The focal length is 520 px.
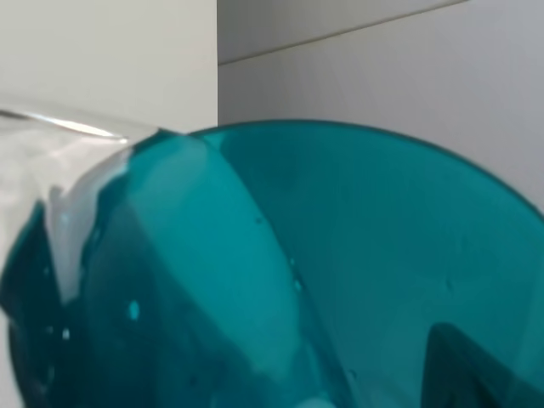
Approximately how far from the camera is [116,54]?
302mm

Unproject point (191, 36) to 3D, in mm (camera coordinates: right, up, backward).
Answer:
(-60, 123, -379)

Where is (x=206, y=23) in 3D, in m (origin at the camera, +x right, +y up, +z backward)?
(-0.051, 0.140, -0.401)

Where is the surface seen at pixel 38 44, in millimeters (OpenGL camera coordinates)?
(-112, 77, -249)

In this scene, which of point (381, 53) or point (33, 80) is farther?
point (381, 53)

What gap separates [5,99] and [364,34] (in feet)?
1.16

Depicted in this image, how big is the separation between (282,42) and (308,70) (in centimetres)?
4.2

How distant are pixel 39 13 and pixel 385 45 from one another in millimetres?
326

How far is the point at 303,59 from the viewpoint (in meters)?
0.50

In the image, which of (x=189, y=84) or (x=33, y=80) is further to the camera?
(x=189, y=84)

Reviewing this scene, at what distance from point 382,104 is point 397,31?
0.07 meters

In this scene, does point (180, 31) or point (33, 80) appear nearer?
point (33, 80)

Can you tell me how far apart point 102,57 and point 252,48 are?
10.05 inches

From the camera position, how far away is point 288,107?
0.50m

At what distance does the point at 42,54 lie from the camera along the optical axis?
25.0cm

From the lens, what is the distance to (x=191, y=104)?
1.221ft

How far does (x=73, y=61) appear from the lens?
0.884ft

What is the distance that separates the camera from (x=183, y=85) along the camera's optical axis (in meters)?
0.36

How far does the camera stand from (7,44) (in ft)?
0.76

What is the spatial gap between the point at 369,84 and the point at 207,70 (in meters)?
0.17

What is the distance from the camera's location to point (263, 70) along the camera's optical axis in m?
0.51
